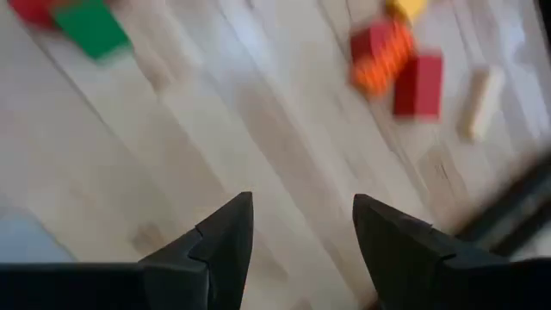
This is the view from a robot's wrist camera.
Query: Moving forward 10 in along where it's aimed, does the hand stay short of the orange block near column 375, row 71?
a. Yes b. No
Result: b
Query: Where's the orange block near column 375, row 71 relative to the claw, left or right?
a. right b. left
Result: a
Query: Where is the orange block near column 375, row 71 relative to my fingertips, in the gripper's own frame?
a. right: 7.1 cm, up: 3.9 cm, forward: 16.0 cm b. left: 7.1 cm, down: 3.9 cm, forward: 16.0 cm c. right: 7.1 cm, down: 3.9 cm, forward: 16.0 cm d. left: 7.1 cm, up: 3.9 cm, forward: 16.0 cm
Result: a
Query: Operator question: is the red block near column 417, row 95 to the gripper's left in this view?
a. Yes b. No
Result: b
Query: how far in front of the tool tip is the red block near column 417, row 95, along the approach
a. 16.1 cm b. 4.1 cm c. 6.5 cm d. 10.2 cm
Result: a
